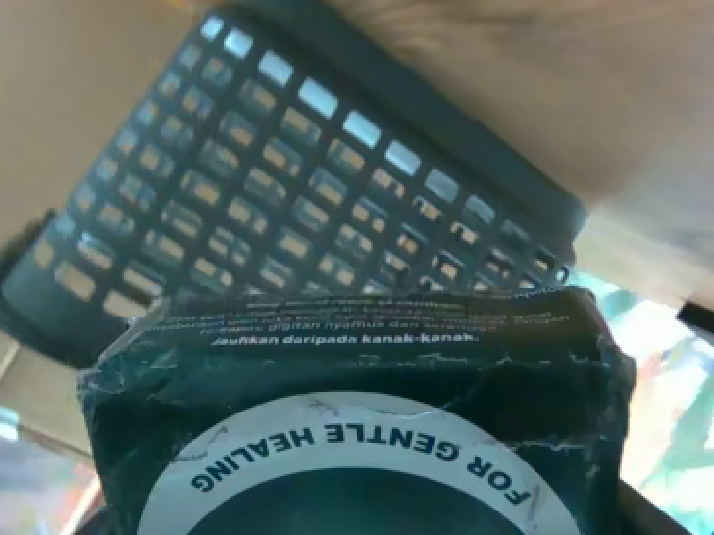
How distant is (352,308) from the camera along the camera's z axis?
78 mm

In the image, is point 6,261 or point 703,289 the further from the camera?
point 703,289

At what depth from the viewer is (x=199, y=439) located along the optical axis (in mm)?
70

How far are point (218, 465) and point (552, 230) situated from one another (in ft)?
1.529

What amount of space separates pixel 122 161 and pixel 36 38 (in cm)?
48.8

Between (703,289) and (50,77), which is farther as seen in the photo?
(50,77)

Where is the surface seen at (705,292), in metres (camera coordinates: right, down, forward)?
(0.296, 0.022, 0.545)

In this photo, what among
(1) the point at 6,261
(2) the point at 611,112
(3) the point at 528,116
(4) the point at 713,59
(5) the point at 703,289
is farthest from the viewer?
(5) the point at 703,289

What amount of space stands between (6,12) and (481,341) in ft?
2.857

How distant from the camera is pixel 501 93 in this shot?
37.4cm

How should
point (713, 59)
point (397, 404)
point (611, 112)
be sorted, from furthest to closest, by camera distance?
point (611, 112)
point (713, 59)
point (397, 404)

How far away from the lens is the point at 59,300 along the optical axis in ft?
1.293

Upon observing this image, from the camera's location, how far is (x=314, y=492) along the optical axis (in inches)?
2.79

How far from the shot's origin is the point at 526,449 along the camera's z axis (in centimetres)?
6.9

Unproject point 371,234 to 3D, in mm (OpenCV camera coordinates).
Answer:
(10, -23, 450)

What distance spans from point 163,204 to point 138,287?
5.6cm

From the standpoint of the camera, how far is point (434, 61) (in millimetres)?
396

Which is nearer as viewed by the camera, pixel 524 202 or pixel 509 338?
pixel 509 338

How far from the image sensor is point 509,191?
19.05 inches

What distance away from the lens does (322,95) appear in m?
0.425

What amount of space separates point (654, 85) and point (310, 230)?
0.786ft

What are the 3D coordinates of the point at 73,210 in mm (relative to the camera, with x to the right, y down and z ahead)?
(-180, -36, 401)

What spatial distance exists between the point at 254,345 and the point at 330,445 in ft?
0.046
